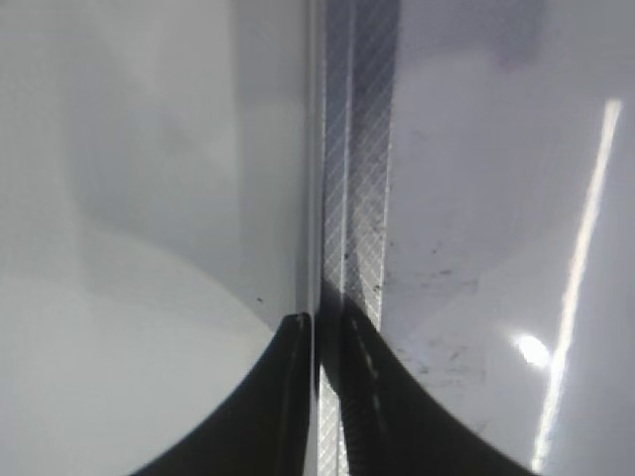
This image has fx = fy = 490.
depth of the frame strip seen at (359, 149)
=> The depth is 4.2 in.
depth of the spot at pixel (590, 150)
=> The depth is 4.6 in.
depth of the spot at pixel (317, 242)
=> The depth is 4.5 in.
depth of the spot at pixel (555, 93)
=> The depth is 4.3 in.
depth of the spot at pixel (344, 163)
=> The depth is 4.2 in.
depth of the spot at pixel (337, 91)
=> The depth is 4.0 in.
